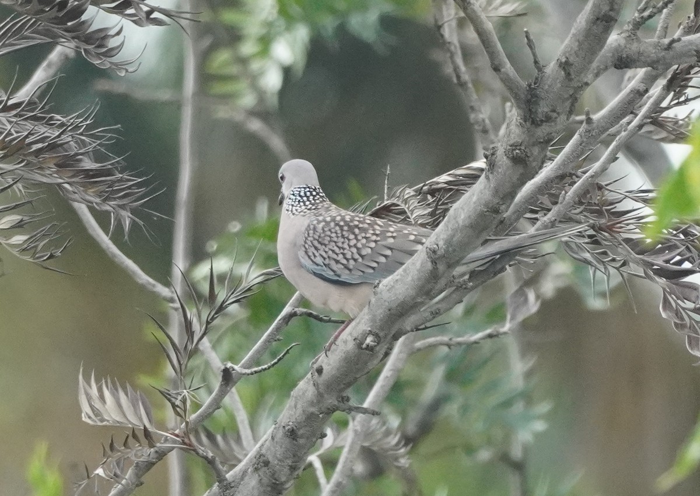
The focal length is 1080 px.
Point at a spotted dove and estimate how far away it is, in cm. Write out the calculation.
Location: (350, 244)
Edges: (277, 237), (577, 229)
Apparent size = √((577 - 277)² + (237 - 229)²) = 300 px
Real size ≈ 26.0 cm
Depth = focal length · real size / apparent size = 1080 · 26.0 / 300 = 93.6 cm
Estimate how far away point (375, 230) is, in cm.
91.0
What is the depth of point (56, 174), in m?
0.788
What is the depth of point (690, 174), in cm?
42.7
